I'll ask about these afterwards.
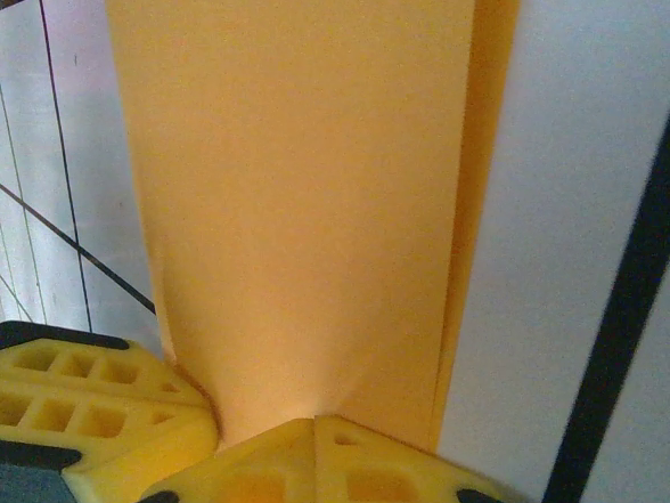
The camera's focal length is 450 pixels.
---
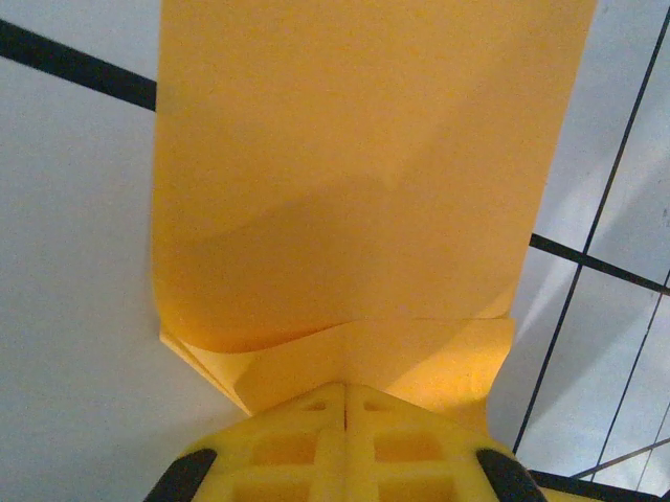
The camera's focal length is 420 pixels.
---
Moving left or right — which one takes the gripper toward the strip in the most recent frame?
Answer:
Left.
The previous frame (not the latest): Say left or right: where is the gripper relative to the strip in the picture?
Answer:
Left.
